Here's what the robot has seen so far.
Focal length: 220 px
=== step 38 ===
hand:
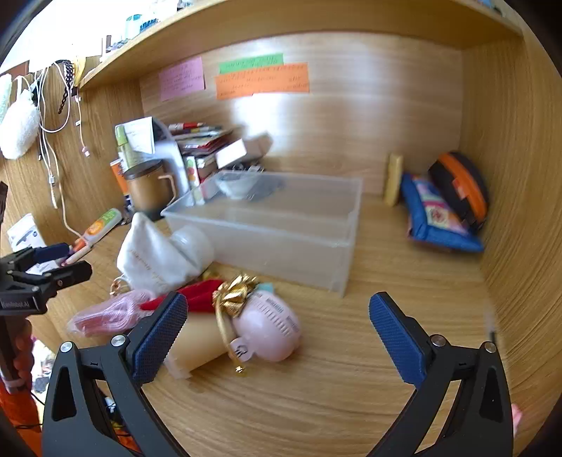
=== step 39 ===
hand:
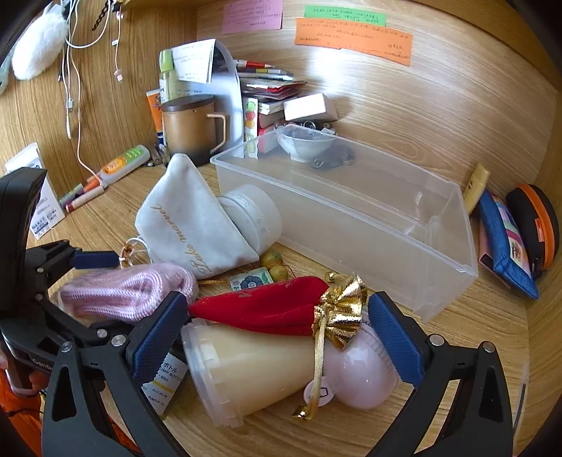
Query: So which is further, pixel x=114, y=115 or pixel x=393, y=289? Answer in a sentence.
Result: The more distant is pixel x=114, y=115.
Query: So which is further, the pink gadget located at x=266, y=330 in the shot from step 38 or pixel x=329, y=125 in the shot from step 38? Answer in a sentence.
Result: It would be pixel x=329, y=125 in the shot from step 38.
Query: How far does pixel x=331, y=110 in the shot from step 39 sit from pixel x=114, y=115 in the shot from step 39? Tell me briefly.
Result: Around 0.413m, point to point.
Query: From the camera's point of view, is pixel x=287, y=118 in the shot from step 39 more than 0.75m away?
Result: no
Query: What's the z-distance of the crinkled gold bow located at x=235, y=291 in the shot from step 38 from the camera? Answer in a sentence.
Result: The crinkled gold bow located at x=235, y=291 in the shot from step 38 sits about 0.165m away.
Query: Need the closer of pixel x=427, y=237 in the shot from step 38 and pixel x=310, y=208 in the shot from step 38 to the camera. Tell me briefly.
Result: pixel x=427, y=237 in the shot from step 38
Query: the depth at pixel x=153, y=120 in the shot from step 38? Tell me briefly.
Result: Close to 0.300m.
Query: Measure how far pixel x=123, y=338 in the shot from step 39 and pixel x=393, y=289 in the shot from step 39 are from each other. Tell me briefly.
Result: About 0.198m.
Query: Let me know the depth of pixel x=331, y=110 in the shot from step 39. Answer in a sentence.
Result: That's 0.316m.
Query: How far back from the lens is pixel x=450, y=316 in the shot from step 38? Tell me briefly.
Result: Roughly 0.181m.
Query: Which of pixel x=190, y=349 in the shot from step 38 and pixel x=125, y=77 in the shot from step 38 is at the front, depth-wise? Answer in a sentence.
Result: That would be pixel x=190, y=349 in the shot from step 38.
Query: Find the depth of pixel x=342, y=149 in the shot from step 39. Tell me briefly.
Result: Depth: 0.273m.
